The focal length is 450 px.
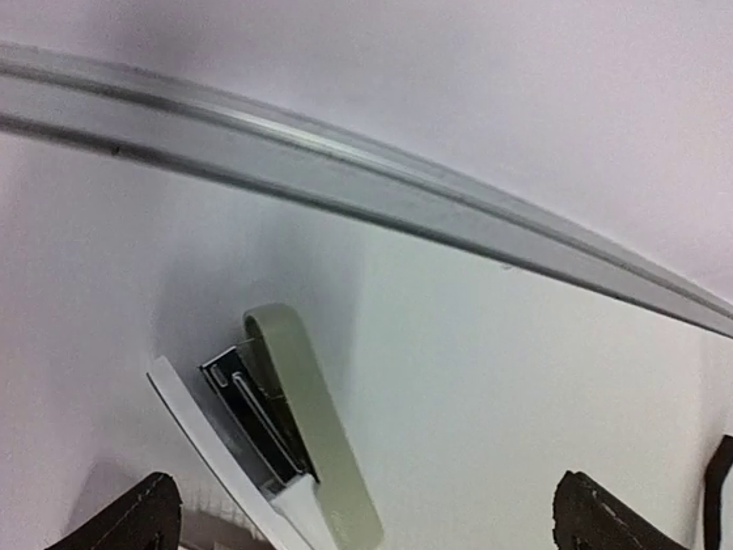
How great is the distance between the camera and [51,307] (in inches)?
5.59

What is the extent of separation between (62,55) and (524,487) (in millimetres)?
332

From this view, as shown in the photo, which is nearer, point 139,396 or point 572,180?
point 139,396

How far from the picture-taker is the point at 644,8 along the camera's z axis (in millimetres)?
117

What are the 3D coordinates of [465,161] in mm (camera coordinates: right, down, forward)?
(55, -63, 239)

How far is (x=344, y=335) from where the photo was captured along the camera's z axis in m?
0.192

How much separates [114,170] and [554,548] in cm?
30.7

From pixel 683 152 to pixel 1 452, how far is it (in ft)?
1.117

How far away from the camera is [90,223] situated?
0.507 feet

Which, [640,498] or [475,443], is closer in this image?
[475,443]

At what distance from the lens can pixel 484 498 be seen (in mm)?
205

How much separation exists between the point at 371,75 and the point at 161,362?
14.3cm

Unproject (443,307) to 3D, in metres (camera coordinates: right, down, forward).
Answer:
(0.038, 0.016, 0.217)

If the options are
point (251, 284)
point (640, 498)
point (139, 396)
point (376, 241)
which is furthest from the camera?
point (640, 498)

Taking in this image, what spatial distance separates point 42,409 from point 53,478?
27 mm

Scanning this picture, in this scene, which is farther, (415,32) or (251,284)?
(251,284)

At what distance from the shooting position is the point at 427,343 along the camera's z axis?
0.686 ft

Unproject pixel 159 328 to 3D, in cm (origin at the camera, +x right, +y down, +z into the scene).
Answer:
(-8.0, 2.0, 15.9)

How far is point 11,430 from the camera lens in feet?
0.409

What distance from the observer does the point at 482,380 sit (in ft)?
0.717

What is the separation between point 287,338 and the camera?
0.504ft

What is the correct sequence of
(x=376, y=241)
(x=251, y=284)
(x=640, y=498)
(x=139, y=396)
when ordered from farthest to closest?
(x=640, y=498), (x=376, y=241), (x=251, y=284), (x=139, y=396)

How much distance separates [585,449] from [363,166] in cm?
21.7
